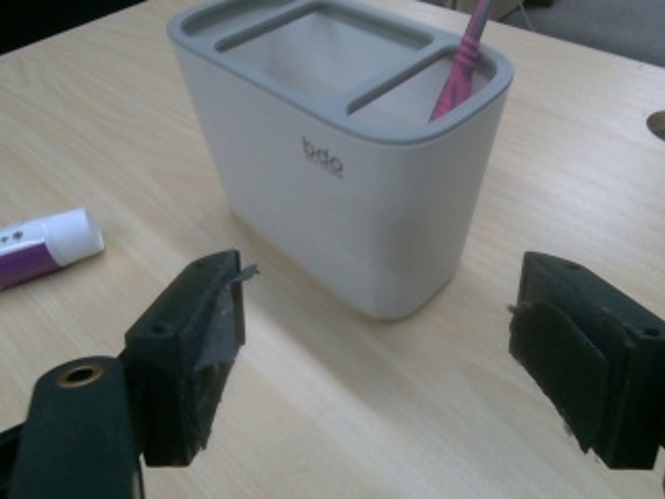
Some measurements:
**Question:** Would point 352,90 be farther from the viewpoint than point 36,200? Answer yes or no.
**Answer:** No.

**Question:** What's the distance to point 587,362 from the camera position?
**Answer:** Roughly 7.3 cm.

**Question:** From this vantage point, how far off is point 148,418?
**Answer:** Roughly 6.9 cm.

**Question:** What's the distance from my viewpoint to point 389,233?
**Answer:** Roughly 17.6 cm.

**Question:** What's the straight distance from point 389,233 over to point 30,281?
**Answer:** Roughly 21.1 cm.

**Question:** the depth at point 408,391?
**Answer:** Roughly 20.5 cm.

